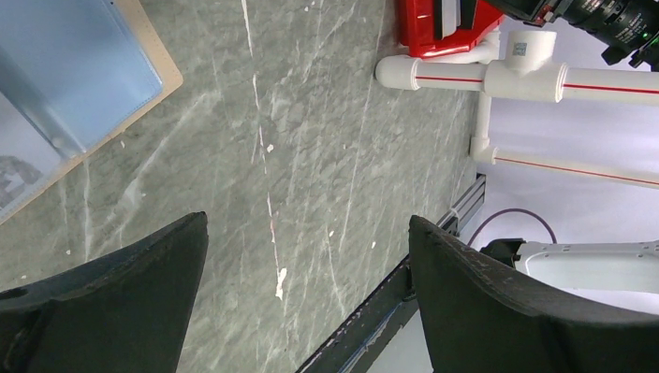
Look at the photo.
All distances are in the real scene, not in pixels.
The spot at (348, 372) and the spot at (95, 28) are 49.3 cm apart.
Looking through the camera, the spot at (348, 372) is about 53.9 cm away.
The distance between the lens and the spot at (43, 4) is 18.1 cm.
The spot at (335, 255) and the spot at (95, 28) differ in depth, and the closer of them is the spot at (95, 28).
Along the camera's viewing axis, the spot at (327, 208) is 42.6 cm out.
The range from the camera to the spot at (633, 18) is 41.2 cm.
